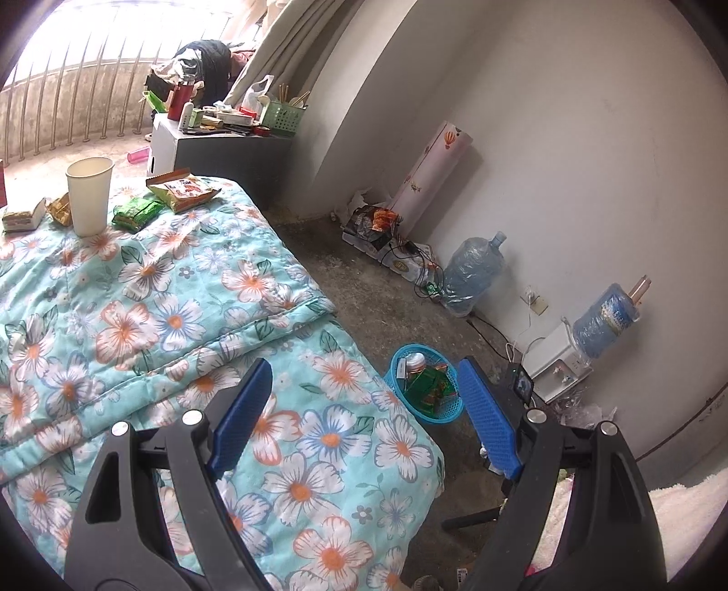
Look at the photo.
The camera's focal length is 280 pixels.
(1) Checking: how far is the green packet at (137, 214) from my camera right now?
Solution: Looks like 263 mm.
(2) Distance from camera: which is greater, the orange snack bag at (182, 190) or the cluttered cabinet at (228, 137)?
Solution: Farther: the cluttered cabinet
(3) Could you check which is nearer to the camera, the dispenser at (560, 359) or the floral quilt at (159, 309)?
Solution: The floral quilt is in front.
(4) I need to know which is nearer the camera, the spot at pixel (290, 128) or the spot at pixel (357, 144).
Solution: The closer one is the spot at pixel (290, 128).
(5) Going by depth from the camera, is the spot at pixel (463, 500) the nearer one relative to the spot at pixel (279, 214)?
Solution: yep
